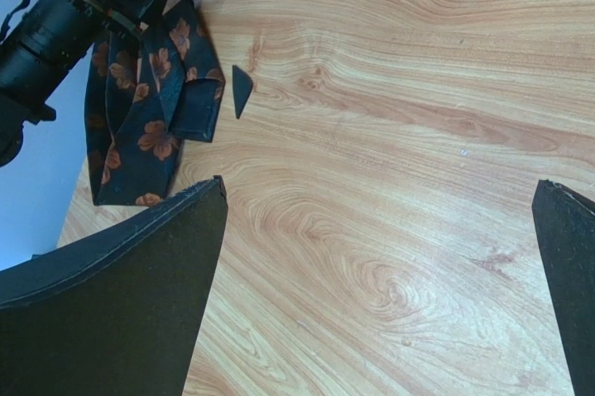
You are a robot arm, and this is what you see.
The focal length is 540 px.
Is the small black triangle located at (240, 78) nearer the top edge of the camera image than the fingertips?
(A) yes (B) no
A
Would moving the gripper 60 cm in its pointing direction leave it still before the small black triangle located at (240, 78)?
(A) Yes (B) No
B
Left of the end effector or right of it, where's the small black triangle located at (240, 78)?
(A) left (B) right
A
